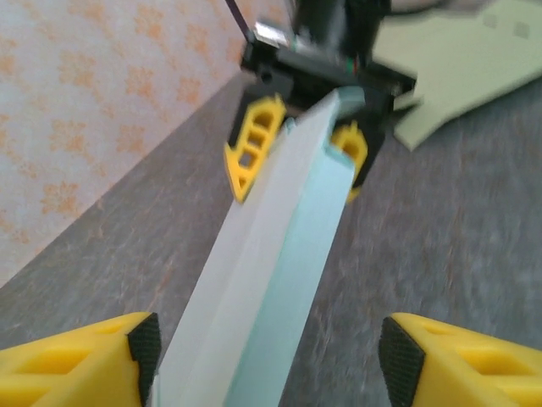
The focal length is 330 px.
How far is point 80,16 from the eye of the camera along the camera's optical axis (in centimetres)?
46.2

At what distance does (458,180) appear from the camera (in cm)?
29.7

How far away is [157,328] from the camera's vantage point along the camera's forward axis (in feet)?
0.31

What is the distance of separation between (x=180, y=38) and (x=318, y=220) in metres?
0.57

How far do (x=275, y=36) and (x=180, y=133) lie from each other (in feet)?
1.42

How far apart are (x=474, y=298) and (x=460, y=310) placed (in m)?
0.01

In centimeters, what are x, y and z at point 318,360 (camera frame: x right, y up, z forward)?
(3.6, -11.1, 23.6)

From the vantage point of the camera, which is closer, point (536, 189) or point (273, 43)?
point (273, 43)

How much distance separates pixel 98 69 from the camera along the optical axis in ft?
1.62

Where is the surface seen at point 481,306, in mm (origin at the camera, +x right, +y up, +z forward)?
(143, -68, 219)

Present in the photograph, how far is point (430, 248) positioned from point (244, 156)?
6.66 inches

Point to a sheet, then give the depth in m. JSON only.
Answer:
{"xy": [466, 59], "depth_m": 0.372}

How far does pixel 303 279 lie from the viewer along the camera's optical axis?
122 mm

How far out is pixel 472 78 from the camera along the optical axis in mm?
347

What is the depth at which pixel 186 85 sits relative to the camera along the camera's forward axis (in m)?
0.61

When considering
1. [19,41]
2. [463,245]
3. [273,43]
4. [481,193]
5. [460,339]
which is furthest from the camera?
[19,41]

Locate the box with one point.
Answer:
(279, 255)

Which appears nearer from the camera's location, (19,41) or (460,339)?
(460,339)

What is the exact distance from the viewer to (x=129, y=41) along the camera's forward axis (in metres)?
0.52
